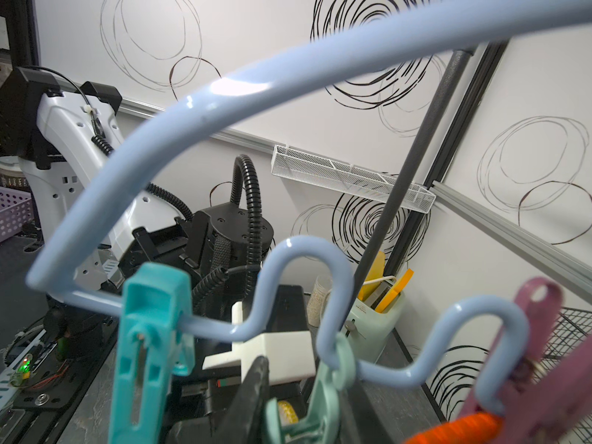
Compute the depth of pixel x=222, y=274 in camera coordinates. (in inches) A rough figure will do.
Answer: About 8 inches.
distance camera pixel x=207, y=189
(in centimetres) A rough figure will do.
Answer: Its depth is about 69 centimetres.
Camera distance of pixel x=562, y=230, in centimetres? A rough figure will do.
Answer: Roughly 44 centimetres.
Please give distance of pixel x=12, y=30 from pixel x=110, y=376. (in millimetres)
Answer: About 652 millimetres, straight-line.
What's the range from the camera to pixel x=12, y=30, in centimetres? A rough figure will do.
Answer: It's 49 centimetres away.
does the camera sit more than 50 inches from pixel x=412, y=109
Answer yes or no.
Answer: no
